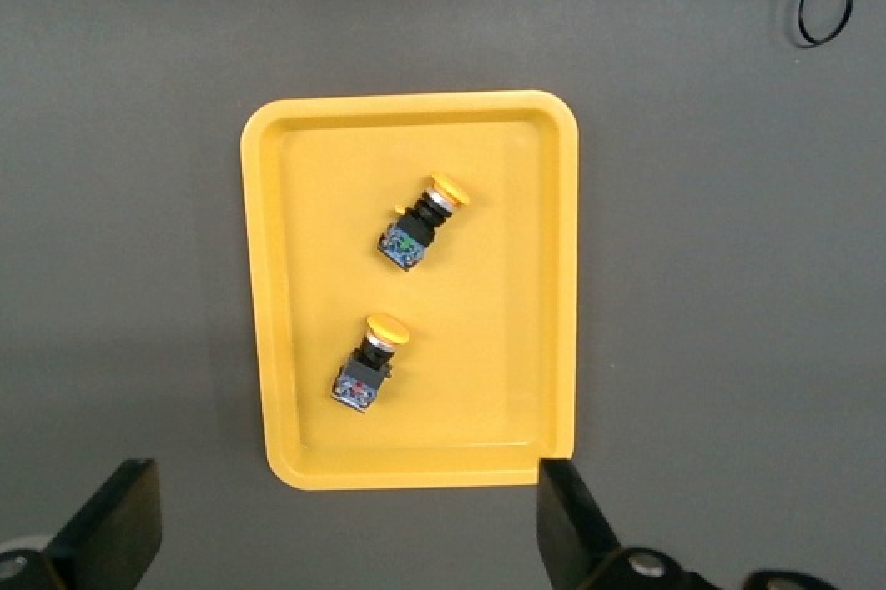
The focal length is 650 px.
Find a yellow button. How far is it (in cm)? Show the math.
Position in the image: (382, 325)
Edge pixels: (367, 318), (407, 338)
Apparent size = sqrt((407 - 367)**2 + (338 - 318)**2) = 45 px
Actual size ~ 3.8 cm
Distance = focal length * actual size / apparent size = 650 * 3.8 / 45 = 54.9 cm
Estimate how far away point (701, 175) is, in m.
0.54
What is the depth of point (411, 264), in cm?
52.8
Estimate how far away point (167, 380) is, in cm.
58.3
